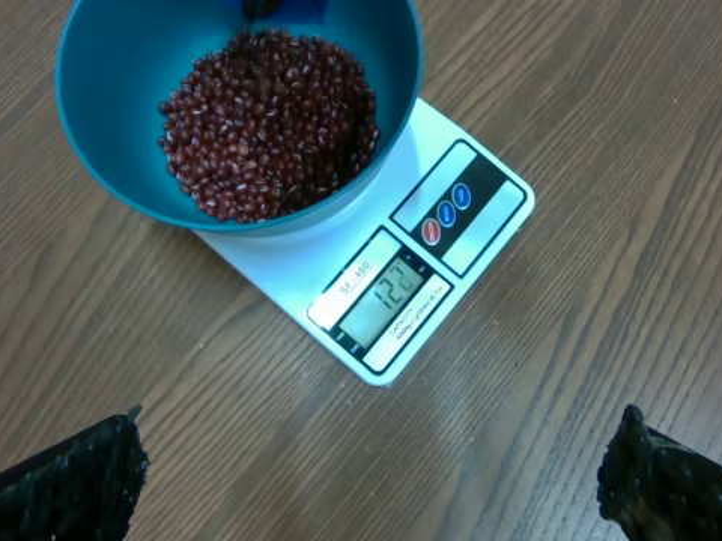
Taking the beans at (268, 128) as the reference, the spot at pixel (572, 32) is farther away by 68 millimetres.
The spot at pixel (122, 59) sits 259 millimetres from the camera.
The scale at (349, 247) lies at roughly 283 millimetres from the camera.
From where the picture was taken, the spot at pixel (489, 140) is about 316 millimetres away.
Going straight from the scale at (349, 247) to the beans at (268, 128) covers 78 millimetres.
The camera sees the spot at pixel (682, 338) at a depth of 280 millimetres.
